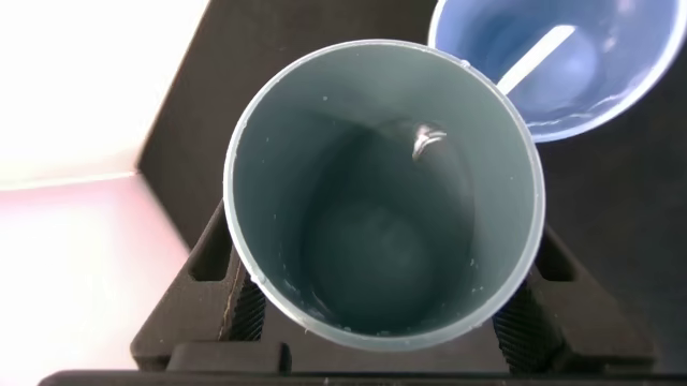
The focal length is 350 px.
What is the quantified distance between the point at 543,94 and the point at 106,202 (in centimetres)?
46.5

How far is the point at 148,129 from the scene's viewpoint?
17.27 inches

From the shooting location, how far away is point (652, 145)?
0.604 ft

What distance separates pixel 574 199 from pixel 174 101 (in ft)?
1.324

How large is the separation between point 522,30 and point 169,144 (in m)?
0.386

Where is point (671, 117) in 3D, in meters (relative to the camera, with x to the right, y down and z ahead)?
(0.174, -0.039, 0.178)

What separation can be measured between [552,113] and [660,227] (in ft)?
0.277

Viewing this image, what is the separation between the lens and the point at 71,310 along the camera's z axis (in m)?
0.332

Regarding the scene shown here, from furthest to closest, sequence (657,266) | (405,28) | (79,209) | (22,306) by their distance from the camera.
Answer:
(79,209) > (22,306) > (405,28) > (657,266)

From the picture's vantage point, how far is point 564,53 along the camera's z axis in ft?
0.650

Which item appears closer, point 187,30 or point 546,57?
point 546,57

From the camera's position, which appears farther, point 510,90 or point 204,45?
point 204,45

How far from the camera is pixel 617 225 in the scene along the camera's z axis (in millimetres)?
197

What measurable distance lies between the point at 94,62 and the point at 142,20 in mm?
63

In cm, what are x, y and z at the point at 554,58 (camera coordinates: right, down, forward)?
(12.8, -7.8, 20.1)

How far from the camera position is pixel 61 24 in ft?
0.982

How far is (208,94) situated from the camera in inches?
14.54

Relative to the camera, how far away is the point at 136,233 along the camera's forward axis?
0.419m

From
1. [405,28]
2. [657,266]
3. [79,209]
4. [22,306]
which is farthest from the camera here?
[79,209]

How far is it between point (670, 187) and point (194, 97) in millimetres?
404

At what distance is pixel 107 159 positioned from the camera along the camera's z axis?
0.433m

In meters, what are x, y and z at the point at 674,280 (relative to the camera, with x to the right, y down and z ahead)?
(0.185, 0.049, 0.188)
